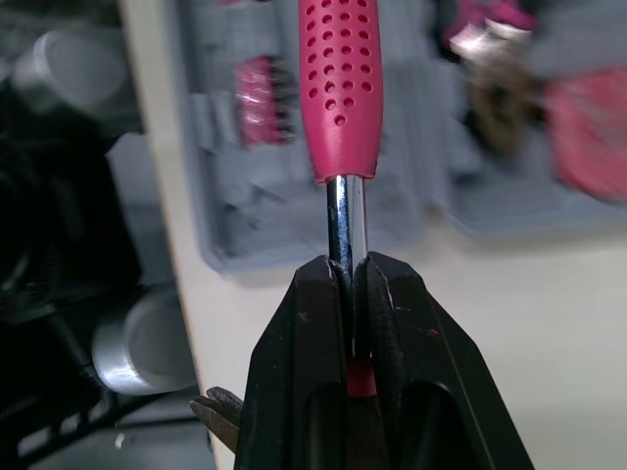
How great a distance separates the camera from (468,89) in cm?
17.3

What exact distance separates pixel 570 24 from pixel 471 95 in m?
0.052

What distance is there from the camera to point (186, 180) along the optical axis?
0.210 metres

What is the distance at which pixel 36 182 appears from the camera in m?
0.302

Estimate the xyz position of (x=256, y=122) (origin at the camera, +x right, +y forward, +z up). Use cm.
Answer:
(-3.0, 19.7, 5.8)

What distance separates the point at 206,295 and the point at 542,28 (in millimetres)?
211

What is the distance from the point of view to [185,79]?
20.9 cm

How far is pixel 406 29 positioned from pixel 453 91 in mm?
37

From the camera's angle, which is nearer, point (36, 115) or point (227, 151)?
point (227, 151)

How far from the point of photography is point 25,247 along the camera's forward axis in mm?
283

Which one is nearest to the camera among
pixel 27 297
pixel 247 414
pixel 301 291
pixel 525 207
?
pixel 247 414

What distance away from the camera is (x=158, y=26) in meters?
0.220

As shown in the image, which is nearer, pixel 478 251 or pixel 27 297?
pixel 478 251

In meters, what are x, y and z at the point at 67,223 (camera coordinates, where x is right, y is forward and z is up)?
(-0.202, 0.309, 0.010)

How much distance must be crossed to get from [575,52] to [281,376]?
190 millimetres

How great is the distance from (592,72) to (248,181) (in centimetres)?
16.4

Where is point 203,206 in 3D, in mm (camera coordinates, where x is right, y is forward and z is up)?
(-60, 207, 16)

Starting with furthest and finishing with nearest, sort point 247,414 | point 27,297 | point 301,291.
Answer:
point 27,297 > point 301,291 > point 247,414

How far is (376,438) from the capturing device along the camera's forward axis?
2.84 inches

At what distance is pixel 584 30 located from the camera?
16.6 cm

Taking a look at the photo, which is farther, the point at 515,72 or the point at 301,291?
the point at 515,72

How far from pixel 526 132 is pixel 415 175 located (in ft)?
0.173

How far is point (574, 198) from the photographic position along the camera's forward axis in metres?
0.164
